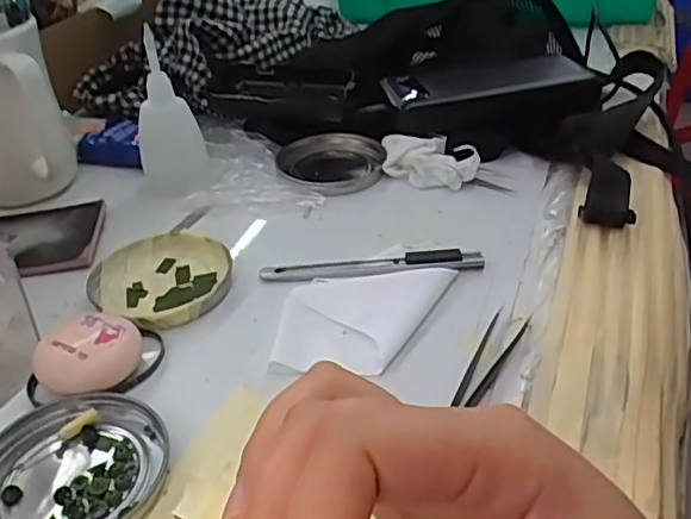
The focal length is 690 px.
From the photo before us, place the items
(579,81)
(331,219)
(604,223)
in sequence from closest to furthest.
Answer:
(604,223) < (331,219) < (579,81)

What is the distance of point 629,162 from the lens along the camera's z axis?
0.472m

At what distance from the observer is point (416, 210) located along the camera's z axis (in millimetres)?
451

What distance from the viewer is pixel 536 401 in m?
0.308

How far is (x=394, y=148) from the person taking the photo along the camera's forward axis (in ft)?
1.600

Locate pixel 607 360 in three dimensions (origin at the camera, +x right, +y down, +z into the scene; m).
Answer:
(0.123, 0.047, 0.322)

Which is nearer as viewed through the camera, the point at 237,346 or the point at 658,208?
the point at 237,346

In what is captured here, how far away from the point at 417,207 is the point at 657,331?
17.1 cm

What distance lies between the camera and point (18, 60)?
41.6cm

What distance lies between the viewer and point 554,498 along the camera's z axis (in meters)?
0.151

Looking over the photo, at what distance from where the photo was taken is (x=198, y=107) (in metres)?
0.555

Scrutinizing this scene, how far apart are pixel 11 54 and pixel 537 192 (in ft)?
1.127

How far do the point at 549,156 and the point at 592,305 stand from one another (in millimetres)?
175

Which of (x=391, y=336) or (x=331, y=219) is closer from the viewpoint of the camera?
(x=391, y=336)

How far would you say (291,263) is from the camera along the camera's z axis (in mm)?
401

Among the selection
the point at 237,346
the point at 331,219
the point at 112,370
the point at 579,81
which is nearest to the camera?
the point at 112,370

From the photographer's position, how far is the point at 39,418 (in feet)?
1.021

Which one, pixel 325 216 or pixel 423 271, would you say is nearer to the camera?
pixel 423 271

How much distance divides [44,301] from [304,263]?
147 mm

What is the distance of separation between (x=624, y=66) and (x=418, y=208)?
236 mm

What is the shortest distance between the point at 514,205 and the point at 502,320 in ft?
0.380

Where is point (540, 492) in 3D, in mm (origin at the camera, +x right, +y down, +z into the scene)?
(43, 51, 151)

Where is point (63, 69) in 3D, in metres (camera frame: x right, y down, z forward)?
(-0.237, -0.160, 0.577)
